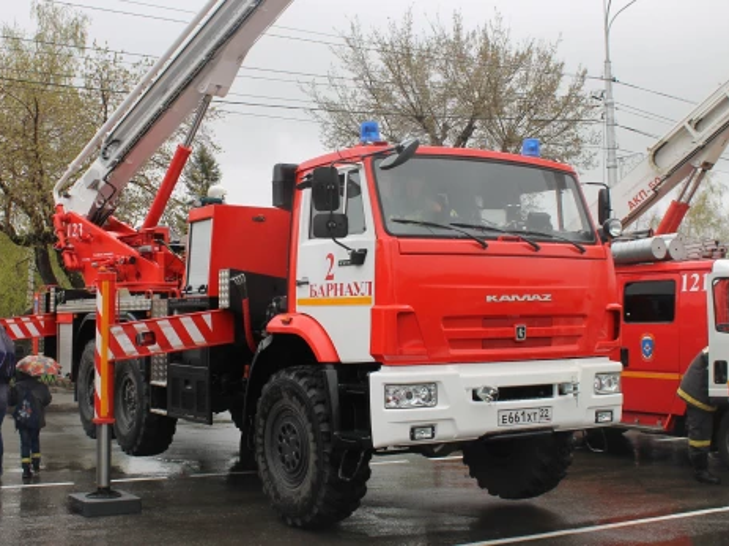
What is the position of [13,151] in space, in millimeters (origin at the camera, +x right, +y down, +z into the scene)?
(-7686, -2655, 20961)

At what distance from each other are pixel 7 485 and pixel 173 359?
75.4 inches

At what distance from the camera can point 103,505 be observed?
295 inches

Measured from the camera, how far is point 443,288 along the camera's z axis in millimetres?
6597

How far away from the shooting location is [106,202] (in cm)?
1287

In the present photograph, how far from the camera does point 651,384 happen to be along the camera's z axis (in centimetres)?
1129

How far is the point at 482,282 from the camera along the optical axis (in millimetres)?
6733

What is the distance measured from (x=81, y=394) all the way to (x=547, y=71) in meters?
19.8

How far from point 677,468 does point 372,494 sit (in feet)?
13.3

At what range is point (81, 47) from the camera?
934 inches

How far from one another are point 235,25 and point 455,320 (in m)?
5.71

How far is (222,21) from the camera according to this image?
11.1 metres

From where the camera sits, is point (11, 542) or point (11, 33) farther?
point (11, 33)

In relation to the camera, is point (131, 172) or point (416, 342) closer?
point (416, 342)

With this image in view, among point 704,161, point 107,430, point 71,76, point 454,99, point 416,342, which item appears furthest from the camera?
point 454,99

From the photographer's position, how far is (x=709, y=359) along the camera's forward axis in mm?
10221

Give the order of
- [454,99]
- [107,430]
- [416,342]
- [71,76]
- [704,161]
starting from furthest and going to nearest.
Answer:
[454,99] > [71,76] > [704,161] > [107,430] > [416,342]

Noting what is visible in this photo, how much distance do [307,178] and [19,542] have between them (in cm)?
337

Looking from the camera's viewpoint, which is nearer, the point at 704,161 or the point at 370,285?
the point at 370,285

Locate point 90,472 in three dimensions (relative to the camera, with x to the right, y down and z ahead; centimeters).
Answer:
(-278, 203, 976)

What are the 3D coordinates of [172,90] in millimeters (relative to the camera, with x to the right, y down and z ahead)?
(-2329, -2215, 11682)

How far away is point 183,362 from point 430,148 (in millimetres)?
3553

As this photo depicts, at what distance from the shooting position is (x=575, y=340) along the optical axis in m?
7.23
